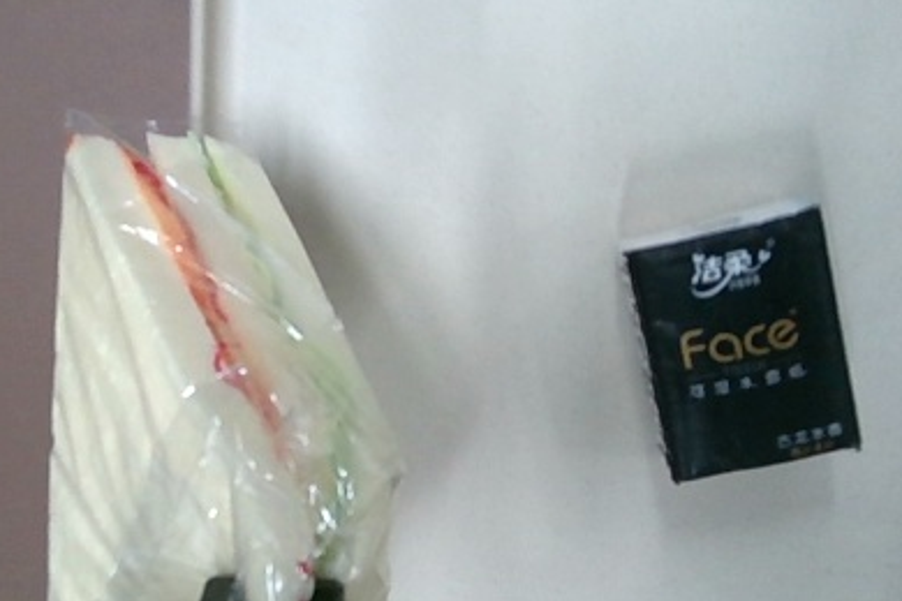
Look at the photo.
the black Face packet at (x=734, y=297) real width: 51 millimeters
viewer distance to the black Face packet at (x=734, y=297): 242 millimeters
